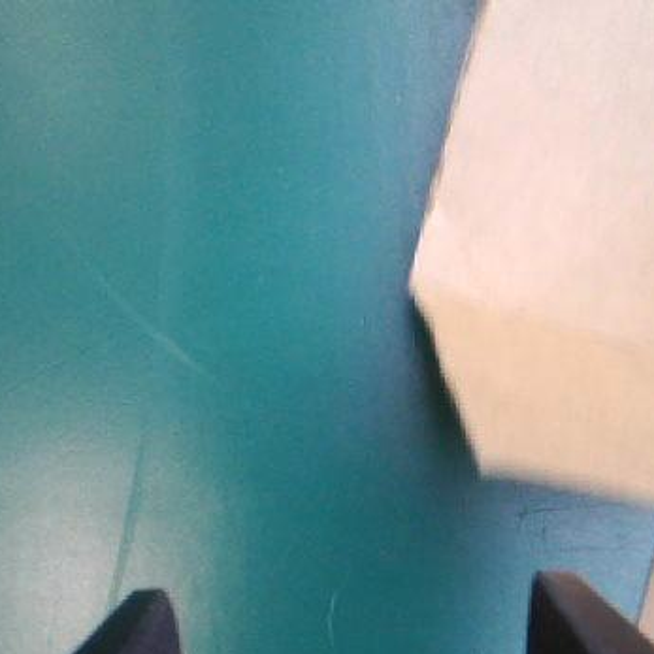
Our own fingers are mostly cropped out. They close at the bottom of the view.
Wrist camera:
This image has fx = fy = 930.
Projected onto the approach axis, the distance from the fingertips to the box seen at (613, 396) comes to 16.7 centimeters.
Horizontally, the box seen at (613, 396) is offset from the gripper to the right.
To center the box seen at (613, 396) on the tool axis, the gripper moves 8.3 centimeters right and 2.7 centimeters down.
